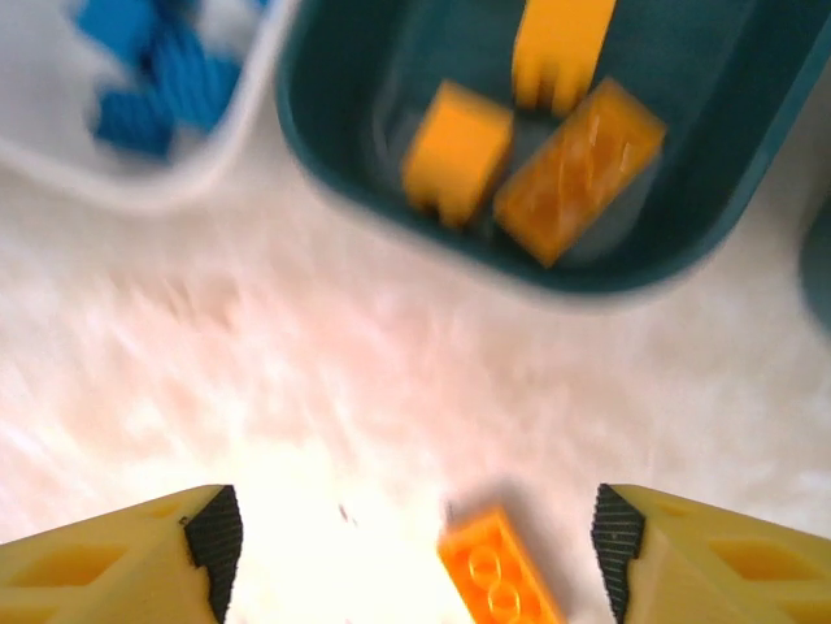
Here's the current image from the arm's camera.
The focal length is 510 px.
In the picture, would the teal container at (725,70) be moved right or left to get to the orange brick at (460,150)?
Left.

moving the gripper 32 centimetres forward: do the fingertips end up past the teal container at (725,70)? Answer yes or no.
Yes.

Left or right: which way does the orange lego at (610,139) travel to reach the orange brick at (460,150) in this shot?
Left.

